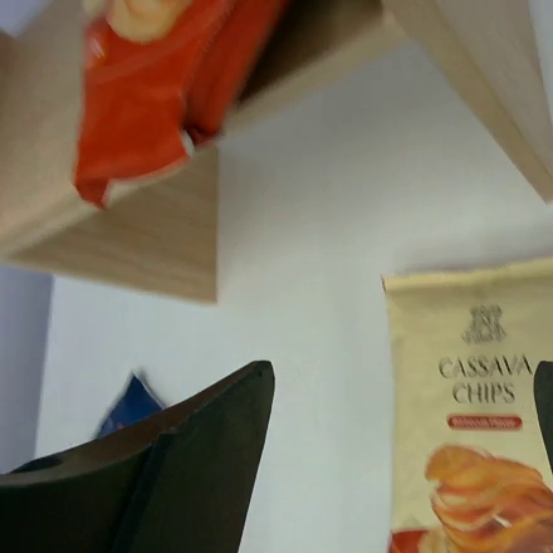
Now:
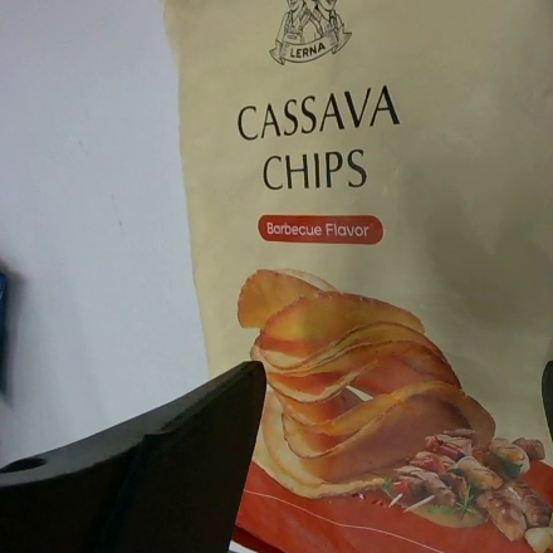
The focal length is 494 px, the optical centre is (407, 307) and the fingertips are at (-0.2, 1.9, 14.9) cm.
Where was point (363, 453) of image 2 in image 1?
out of view
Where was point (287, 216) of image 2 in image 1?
[466, 416]
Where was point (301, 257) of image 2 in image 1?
[472, 437]
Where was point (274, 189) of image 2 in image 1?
[460, 402]
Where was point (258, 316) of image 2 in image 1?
[440, 472]
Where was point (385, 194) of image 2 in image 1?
[525, 406]
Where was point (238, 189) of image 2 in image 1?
[435, 401]
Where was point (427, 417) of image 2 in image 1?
[546, 536]
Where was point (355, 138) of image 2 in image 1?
[508, 379]
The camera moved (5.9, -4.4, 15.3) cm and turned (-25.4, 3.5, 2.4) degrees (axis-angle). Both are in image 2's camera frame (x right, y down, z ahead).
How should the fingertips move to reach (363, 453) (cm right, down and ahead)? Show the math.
Same point in image 1: out of view, so can't triangulate
Depth by eye ≈ 18.3 cm
Right of the camera = (x - centre x) · depth / focal length = (363 - 407) · 18.3 / 494 = -1.6 cm
Down from the camera = (y - centre y) · depth / focal length = (453 - 307) · 18.3 / 494 = 5.4 cm
Offset = (right, down, depth) - fingertips = (-1.6, 5.4, 18.3) - (-0.2, 1.9, 14.9) = (-1.4, 3.5, 3.4) cm
If I closed now, would that point be between the fingertips? no
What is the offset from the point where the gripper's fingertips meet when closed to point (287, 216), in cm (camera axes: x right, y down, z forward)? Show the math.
Same point in image 1: (466, 416)
Lens distortion: small
With the camera's turn undone = (466, 416) rotated by (25.4, -3.5, -2.4) degrees = (435, 191)
Shift in x = 435 - 287 = 148 px
Pixels from centre = 435 - 407 = 28 px
Depth = (focal length · move right - pixels from centre · move ahead) / shift = (494 · 5.9 - 28 · 15.3) / 148 = (2914.6 - 428.4) / 148 = 2486.2 / 148 = 16.8 cm
Right of the camera = (x - centre x) · depth / focal length = (287 - 407) · 16.8 / 494 = -4.1 cm
Down from the camera = (y - centre y) · depth / focal length = (216 - 307) · 16.8 / 494 = -3.1 cm
Offset = (right, down, depth) - fingertips = (-4.1, -3.1, 16.8) - (-0.2, 1.9, 14.9) = (-3.9, -5.0, 1.9) cm
If I closed now, would that point be between the fingertips? no
